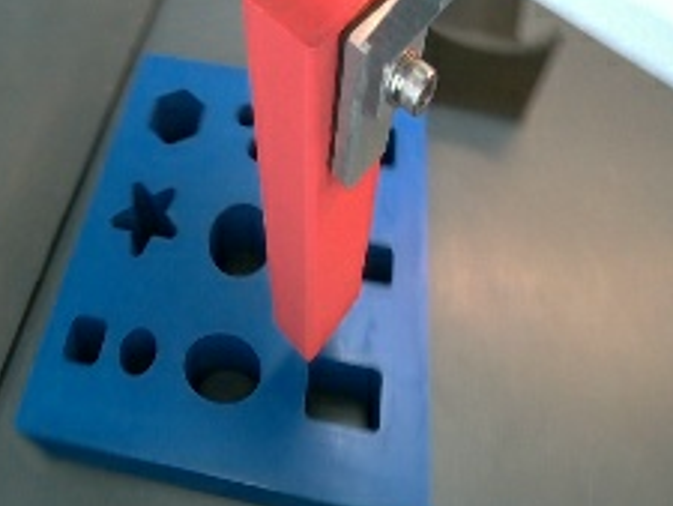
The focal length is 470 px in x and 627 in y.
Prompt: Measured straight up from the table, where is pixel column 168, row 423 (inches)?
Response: 2.0 inches

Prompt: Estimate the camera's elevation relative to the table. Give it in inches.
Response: 12.3 inches

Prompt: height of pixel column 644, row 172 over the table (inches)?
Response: 0.0 inches

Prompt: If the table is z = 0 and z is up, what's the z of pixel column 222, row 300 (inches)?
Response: 2.0 inches

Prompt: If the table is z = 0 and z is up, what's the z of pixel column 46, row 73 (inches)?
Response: 1.9 inches

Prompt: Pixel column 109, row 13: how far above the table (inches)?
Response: 1.1 inches

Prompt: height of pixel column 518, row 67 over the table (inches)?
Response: 1.8 inches

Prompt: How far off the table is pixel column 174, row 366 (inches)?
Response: 2.0 inches

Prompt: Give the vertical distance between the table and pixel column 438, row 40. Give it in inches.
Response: 2.2 inches

